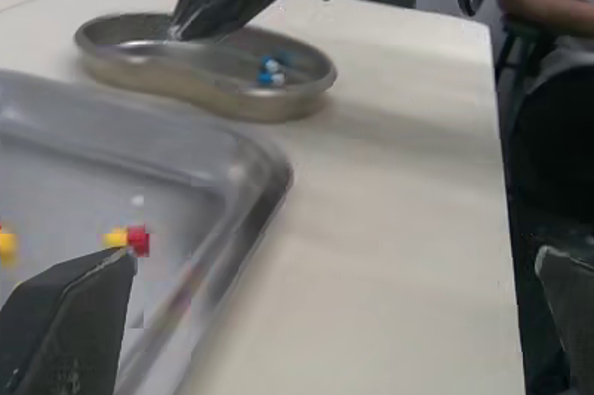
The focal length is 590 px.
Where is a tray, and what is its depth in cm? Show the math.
Location: (156, 73)
Opposite edges: (81, 49), (330, 86)
Apparent size = sqrt((330 - 81)^2 + (86 - 49)^2) = 252 px
True size: about 15.6 cm
Depth = focal length * true size / apparent size = 590 * 15.6 / 252 = 36.5 cm
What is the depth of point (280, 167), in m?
0.265
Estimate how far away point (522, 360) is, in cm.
22.3
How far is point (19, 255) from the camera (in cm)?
23.3
